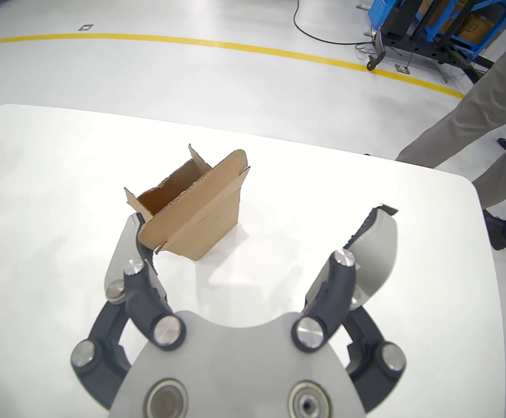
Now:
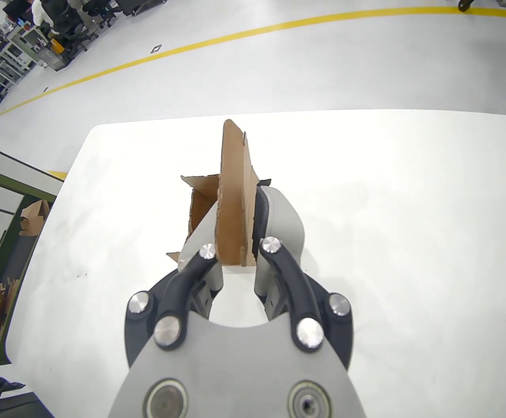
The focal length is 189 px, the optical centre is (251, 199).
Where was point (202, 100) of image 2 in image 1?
[136, 95]
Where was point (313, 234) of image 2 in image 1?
[260, 246]
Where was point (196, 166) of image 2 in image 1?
[141, 171]
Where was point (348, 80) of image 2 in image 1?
[281, 108]
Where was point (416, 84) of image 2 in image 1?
[332, 123]
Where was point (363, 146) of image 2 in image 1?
[300, 173]
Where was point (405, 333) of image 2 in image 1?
hidden
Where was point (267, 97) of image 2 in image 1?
[208, 108]
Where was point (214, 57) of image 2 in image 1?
[154, 54]
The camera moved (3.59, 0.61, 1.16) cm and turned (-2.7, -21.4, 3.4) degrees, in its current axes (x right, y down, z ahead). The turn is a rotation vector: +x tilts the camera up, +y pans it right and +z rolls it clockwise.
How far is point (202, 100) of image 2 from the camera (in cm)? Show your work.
Match in image 1: (136, 95)
Lens distortion: small
Corrected for the turn = (136, 95) rotated by (2.7, 21.4, -3.4) degrees = (211, 103)
Shift in x = 211 − 202 = 9 px, too small to triangulate
Estimated depth ≈ 123.8 cm
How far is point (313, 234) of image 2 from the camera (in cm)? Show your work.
Match in image 1: (260, 246)
Lens distortion: small
Corrected for the turn = (260, 246) rotated by (2.7, 21.4, -3.4) degrees = (338, 238)
Shift in x = 338 − 313 = 25 px
Pixels from centre = 338 − 251 = 87 px
Depth = (focal length × move right − pixels from centre × move ahead) ÷ shift = (189 × 3.59 − 87 × 1.16) ÷ 25 = (678.51 − 100.92) ÷ 25 = 577.59 ÷ 25 = 23.1 cm
